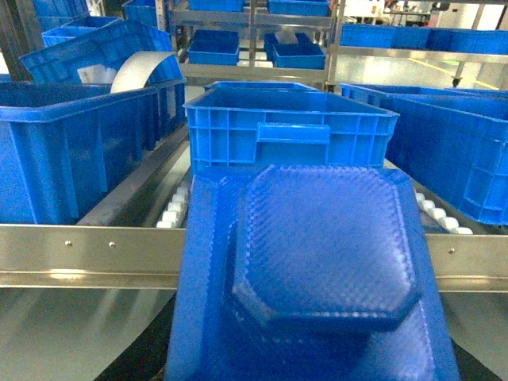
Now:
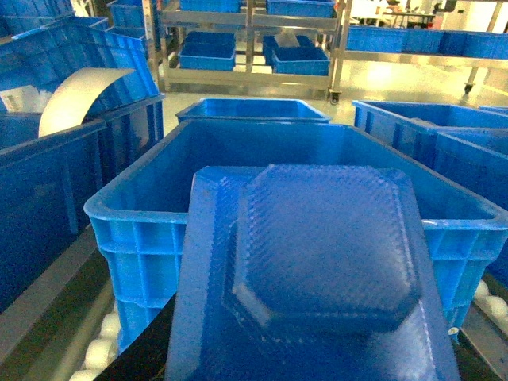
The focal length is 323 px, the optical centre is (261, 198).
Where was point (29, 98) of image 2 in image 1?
[98, 73]
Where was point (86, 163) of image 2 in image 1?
[145, 115]
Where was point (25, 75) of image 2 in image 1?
[97, 56]
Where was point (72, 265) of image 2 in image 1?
[148, 170]
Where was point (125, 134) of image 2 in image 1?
[162, 103]
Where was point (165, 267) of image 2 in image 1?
[221, 137]
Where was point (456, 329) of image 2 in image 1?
hidden
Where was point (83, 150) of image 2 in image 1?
[144, 105]
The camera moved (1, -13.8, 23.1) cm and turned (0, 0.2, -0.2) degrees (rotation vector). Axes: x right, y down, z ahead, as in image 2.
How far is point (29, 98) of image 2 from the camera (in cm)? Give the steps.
In image 1: (98, 73)
Lens distortion: small
With the camera's turn undone = (98, 73) rotated by (0, -0.2, 0.2) degrees = (97, 72)
Disparity in x = 97 - 29 = 68 px
Pixels from centre = 97 - 261 = -164 px
Depth = (focal length · move right - pixels from centre · move ahead) / disparity = (323 · 1 - (-164) · 23.1) / 68 = (323 - (-3788.4)) / 68 = 4111.4 / 68 = 60.5 cm
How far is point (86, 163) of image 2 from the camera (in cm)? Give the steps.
In image 1: (145, 115)
Lens distortion: small
With the camera's turn undone = (145, 115) rotated by (0, -0.2, 0.2) degrees = (144, 114)
Disparity in x = 144 - 86 = 58 px
Pixels from centre = 144 - 261 = -117 px
Depth = (focal length · move right - pixels from centre · move ahead) / disparity = (323 · 1 - (-117) · 23.1) / 58 = (323 - (-2702.7)) / 58 = 3025.7 / 58 = 52.2 cm
